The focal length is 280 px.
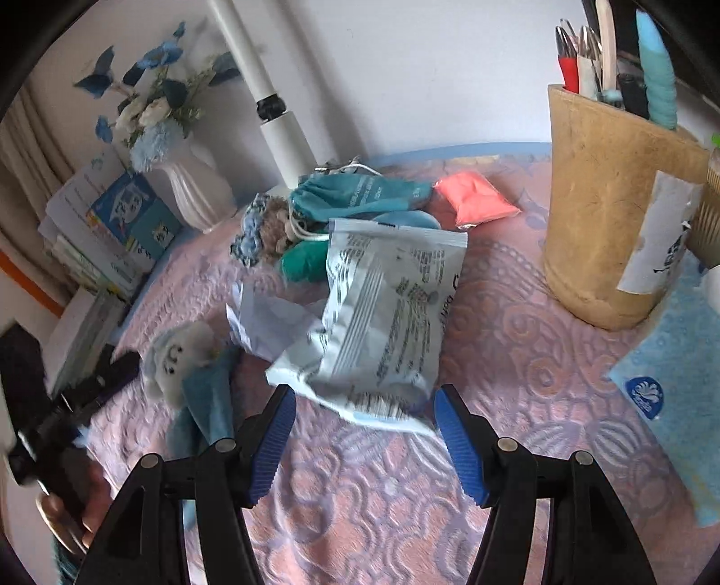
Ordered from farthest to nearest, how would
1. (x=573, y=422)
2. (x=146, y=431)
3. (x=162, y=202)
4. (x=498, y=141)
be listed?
(x=162, y=202), (x=498, y=141), (x=146, y=431), (x=573, y=422)

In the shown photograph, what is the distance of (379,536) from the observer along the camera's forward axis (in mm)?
106

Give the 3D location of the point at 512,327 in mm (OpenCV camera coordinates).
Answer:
(86, 6, 146)

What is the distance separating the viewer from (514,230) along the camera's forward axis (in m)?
0.186

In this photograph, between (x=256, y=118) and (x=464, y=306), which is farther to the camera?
(x=256, y=118)

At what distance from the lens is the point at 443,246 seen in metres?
0.163

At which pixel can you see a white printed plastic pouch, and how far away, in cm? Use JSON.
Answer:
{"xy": [383, 311], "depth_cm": 12.6}

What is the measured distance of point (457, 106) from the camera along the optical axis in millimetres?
271

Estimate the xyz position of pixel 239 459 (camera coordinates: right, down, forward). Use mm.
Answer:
(-36, 41, 68)

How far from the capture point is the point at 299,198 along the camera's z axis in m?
0.234

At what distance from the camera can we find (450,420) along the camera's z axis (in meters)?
0.093

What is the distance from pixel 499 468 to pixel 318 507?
4.12 inches

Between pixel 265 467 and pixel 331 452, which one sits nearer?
pixel 265 467

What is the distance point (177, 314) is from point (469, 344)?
31.1 cm

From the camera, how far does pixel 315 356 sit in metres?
0.133

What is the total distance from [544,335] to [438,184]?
155mm

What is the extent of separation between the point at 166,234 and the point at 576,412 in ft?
2.356

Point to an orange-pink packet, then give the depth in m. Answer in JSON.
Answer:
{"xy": [477, 198], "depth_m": 0.190}

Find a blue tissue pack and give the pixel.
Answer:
[671,383]

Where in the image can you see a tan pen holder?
(612, 216)

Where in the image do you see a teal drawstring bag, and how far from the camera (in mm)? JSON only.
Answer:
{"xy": [356, 194], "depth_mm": 241}

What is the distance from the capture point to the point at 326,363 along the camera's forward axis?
121 millimetres

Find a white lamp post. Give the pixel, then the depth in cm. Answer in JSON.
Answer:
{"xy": [275, 108], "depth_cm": 25.2}
